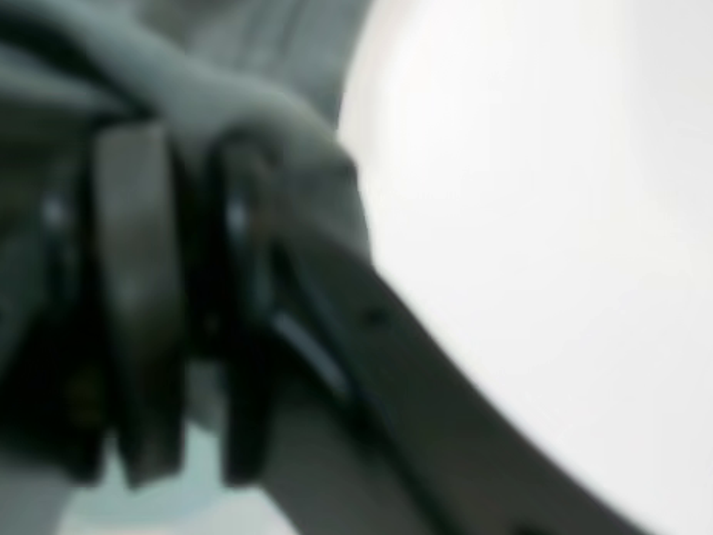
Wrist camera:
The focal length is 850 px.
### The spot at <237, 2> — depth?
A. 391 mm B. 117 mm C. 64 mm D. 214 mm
D. 214 mm

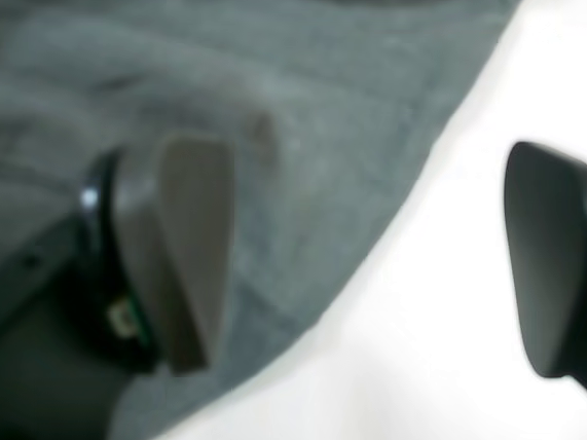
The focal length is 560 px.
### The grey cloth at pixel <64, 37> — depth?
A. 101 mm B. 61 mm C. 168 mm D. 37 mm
C. 168 mm

